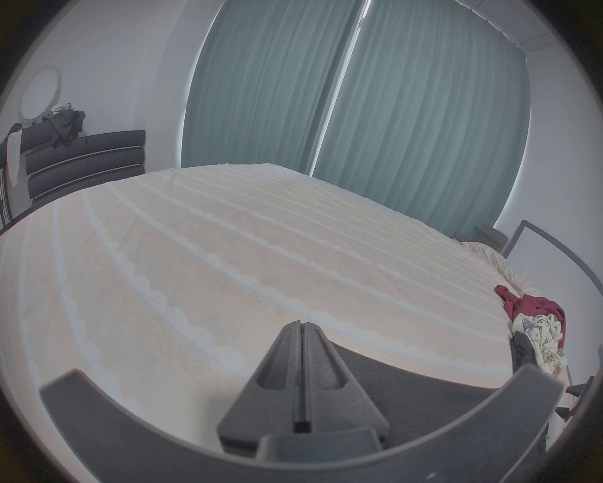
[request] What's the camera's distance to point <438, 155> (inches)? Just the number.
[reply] 36.5
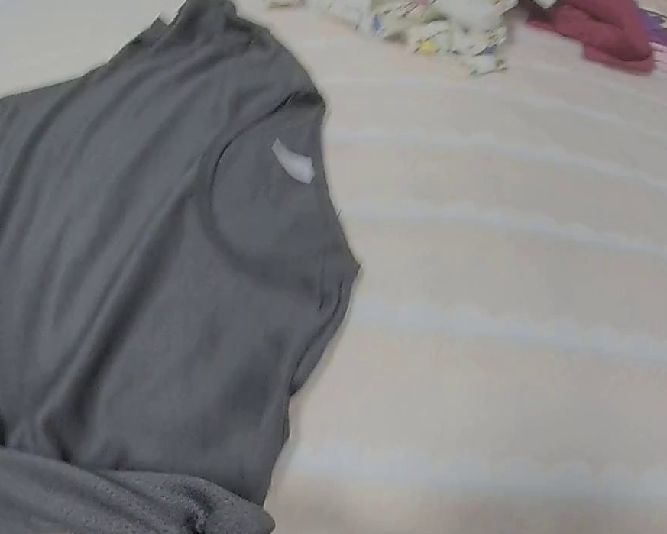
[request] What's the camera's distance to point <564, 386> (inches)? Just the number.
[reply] 8.0
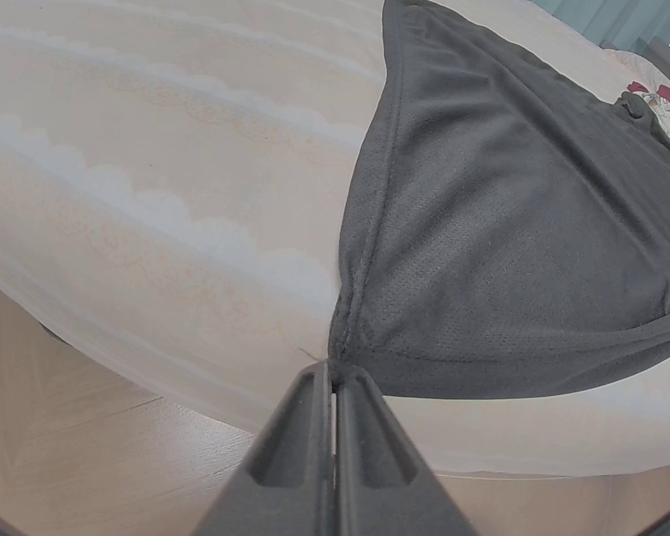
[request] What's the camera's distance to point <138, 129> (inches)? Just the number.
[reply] 4.6
